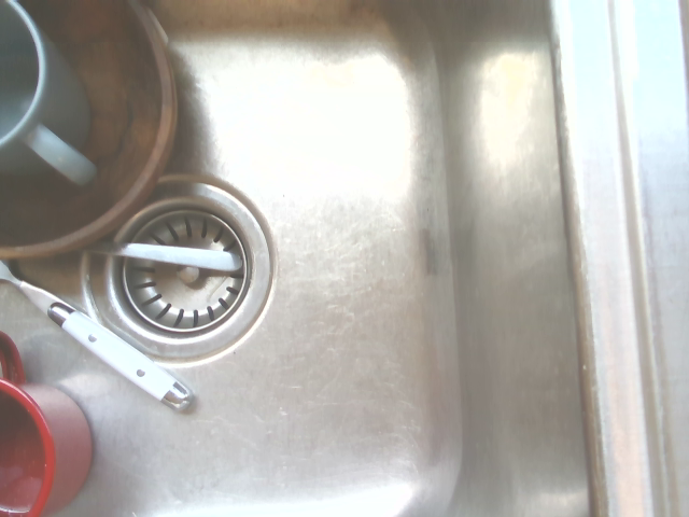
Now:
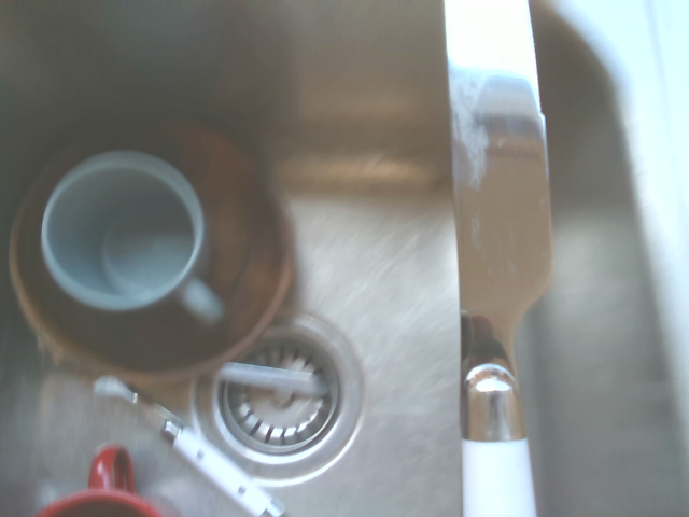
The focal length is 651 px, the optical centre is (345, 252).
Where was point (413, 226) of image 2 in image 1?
[328, 67]
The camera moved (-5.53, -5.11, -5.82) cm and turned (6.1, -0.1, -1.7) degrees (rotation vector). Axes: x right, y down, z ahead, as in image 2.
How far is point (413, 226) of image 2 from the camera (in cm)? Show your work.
Match in image 1: (328, 67)
Lens distortion: small
Without the rotation = (328, 67) rotated by (-6.1, 0.1, 1.7) degrees = (334, 140)
Disparity in y = 140 − 226 = -86 px
Pixels from centre = 140 − 252 = -112 px
Depth = (focal length × move down − pixels from centre × move ahead) / disparity = (651 × (-5.11) − (-112) × (-5.82)) / (-86) = (-3326.61 − 651.84) / (-86) = -3978.45 / (-86) = 46.3 cm
